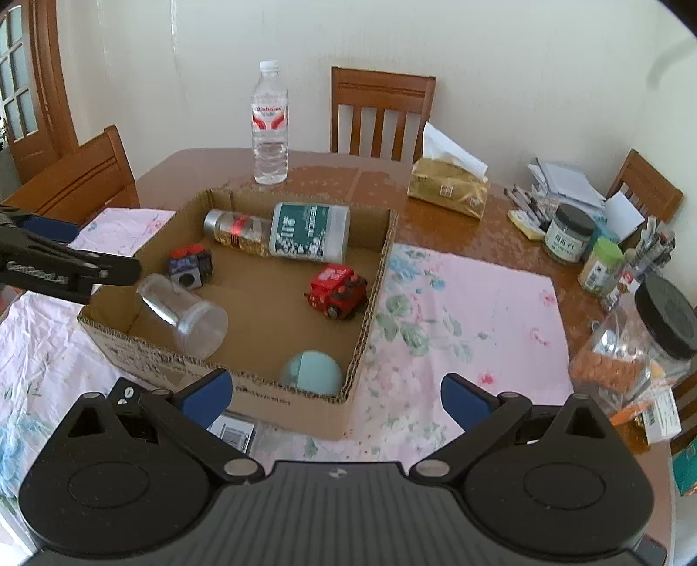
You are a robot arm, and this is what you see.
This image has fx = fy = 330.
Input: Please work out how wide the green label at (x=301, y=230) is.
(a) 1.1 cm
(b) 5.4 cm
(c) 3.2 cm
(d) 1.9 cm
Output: (b)
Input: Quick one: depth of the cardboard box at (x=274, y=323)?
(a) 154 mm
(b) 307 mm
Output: (b)
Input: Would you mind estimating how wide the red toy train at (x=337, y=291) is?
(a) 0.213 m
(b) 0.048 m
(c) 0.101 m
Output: (b)
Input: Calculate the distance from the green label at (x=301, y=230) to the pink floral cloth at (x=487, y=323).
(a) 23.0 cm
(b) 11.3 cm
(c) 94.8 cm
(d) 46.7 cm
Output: (a)
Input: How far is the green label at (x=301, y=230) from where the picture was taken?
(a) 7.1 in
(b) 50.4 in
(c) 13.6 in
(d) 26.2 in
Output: (c)
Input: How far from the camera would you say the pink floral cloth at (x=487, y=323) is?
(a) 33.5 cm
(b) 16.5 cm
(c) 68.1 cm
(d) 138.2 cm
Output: (a)
